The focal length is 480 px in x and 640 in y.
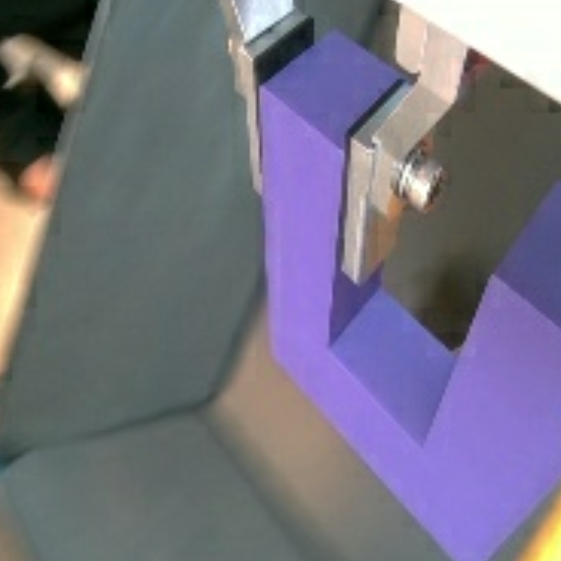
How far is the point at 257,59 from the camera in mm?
129

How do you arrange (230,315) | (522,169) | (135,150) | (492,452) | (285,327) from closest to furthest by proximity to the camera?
(492,452) < (285,327) < (135,150) < (522,169) < (230,315)

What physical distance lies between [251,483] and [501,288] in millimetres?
421

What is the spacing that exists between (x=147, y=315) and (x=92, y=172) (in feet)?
0.467

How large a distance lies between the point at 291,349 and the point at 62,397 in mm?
354

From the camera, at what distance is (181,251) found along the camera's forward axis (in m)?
0.430

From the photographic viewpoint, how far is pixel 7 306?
1.965 m

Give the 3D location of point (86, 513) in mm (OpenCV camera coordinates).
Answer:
(-191, 173, 467)

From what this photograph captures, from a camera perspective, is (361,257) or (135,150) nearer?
(361,257)

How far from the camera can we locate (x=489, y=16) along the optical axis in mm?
69

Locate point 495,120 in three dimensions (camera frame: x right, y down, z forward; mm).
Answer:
(174, -97, 382)

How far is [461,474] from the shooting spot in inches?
5.27

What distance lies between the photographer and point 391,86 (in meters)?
0.129

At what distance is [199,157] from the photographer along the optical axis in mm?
383

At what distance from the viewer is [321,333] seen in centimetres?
16.2

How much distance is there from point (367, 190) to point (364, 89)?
0.082 ft

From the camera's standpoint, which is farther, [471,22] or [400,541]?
[400,541]

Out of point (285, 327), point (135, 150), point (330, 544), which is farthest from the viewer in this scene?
point (330, 544)

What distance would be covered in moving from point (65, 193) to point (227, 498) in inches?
10.61

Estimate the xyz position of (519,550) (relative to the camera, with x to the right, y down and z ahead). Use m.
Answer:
(0.188, 0.159, 0.358)

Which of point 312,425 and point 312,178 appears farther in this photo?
point 312,425

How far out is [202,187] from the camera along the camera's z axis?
0.403m

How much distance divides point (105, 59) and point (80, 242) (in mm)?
115
